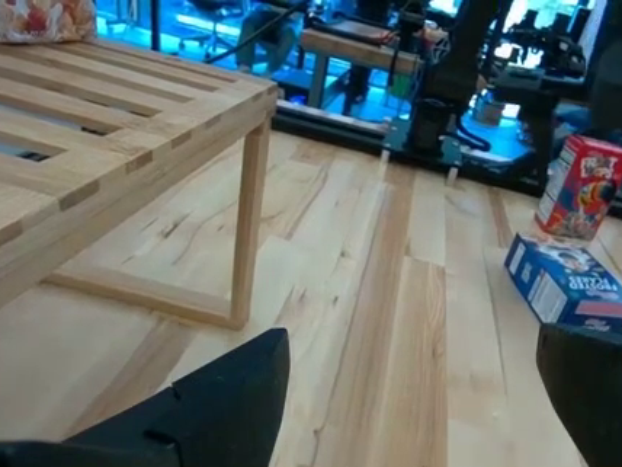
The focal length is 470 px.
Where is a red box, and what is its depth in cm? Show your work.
Location: (592, 166)
Endpoints: (558, 234), (603, 143)
Span in pixels = sqrt((603 - 558)^2 + (234 - 143)^2) = 102 px
Actual span ≈ 12.9 cm
Distance = focal length * actual span / span in pixels = 470 * 12.9 / 102 = 59.4 cm
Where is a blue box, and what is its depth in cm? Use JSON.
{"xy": [576, 296], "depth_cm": 39.7}
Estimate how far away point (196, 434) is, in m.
0.06
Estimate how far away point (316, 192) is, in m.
0.58
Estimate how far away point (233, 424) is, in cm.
7.6
